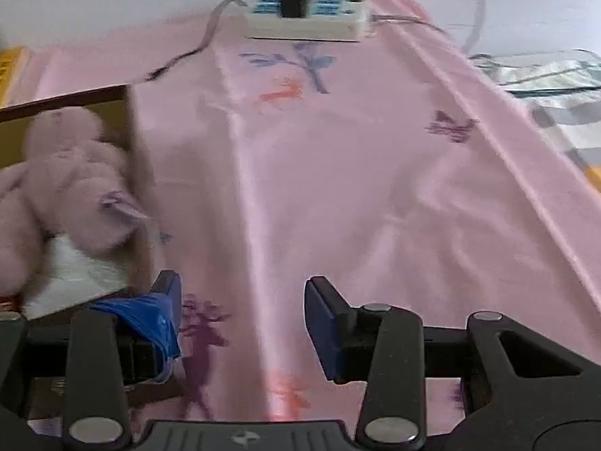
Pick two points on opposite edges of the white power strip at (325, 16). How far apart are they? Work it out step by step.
True size ≈ 16.6 cm
Edge pixels: (244, 14), (370, 18)
Apparent size = sqrt((370 - 244)^2 + (18 - 14)^2) = 126 px
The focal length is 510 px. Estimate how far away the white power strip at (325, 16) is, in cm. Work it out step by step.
Depth = focal length * true size / apparent size = 510 * 16.6 / 126 = 67.2 cm
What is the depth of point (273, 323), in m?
0.32
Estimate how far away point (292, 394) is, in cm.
27.7
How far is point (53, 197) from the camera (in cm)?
27.0
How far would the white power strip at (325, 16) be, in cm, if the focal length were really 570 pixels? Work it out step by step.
Depth = focal length * true size / apparent size = 570 * 16.6 / 126 = 75.1 cm
